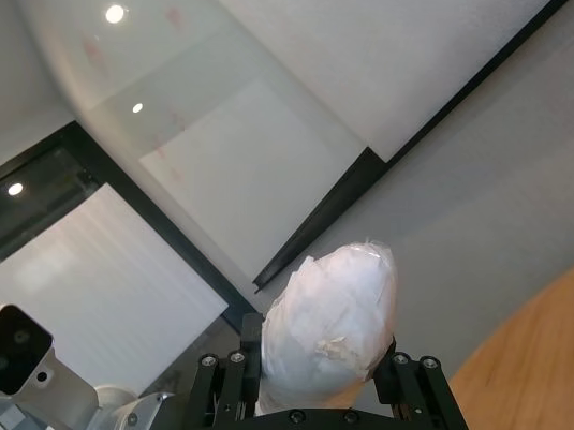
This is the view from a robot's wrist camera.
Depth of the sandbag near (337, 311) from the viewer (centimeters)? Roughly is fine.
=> 13
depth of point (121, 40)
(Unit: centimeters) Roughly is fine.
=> 120
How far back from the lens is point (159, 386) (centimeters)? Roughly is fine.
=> 216
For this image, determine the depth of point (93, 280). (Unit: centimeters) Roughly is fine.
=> 221
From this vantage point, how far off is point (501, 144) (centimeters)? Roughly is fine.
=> 56
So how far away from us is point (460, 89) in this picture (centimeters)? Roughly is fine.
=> 52
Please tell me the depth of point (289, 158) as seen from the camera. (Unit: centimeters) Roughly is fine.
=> 97
